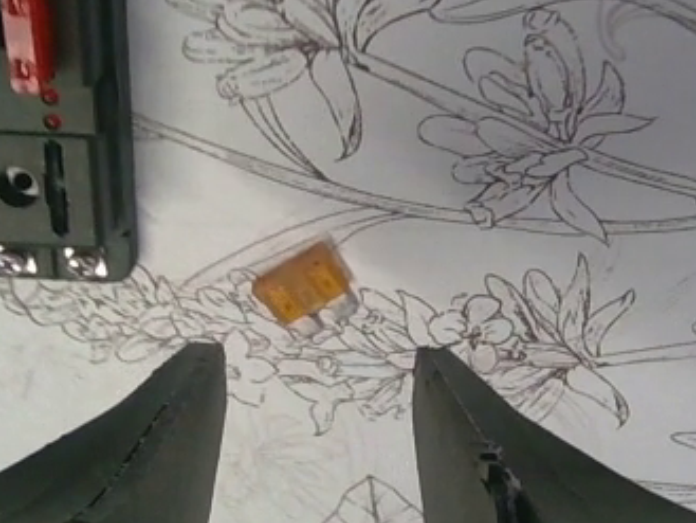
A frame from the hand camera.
Does the point at <409, 382> lie farther from the camera than the point at <26, 62>?
1. No
2. Yes
=> 2. Yes
Of the two, the point at <536, 60> and the point at <248, 475>, which one is farther back?
1. the point at <536, 60>
2. the point at <248, 475>
=> 2. the point at <248, 475>
Distance of the point at <422, 227> from the lens?
1. 0.182 m
2. 0.279 m
=> 1. 0.182 m
Determine whether the point at <41, 320> is located at a distance greater than 0.09 m from the camera.
1. No
2. Yes
=> 2. Yes
